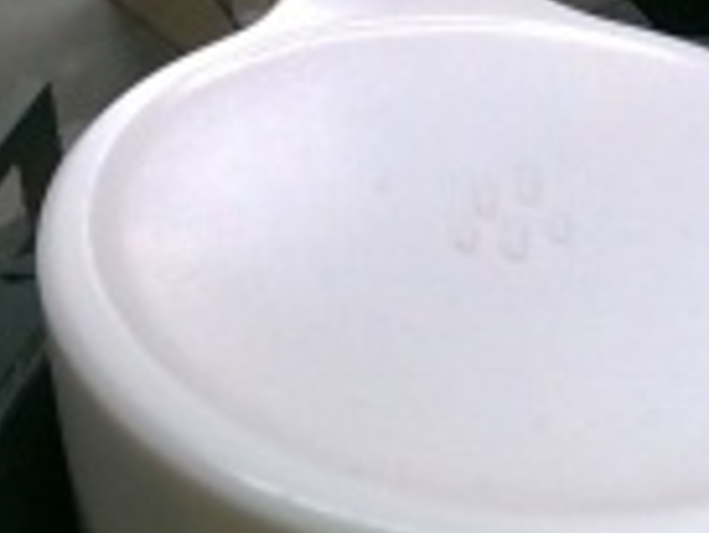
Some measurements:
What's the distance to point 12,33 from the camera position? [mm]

~2323 millimetres.

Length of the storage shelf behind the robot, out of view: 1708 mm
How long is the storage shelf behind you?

1708 mm

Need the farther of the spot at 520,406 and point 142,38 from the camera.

Point 142,38.

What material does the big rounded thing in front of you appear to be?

It looks like smooth, slightly glossy plastic.

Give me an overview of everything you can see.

A large, smooth, rounded white object with a raised rim fills most of the view, with a few faint marks on its flat surface. Dark shapes and a greyish surface show at the left edge, and there is a brownish patch near the top left. The picture is rather blurry.

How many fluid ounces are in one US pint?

16 fluid ounces

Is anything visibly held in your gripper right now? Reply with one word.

Unclear

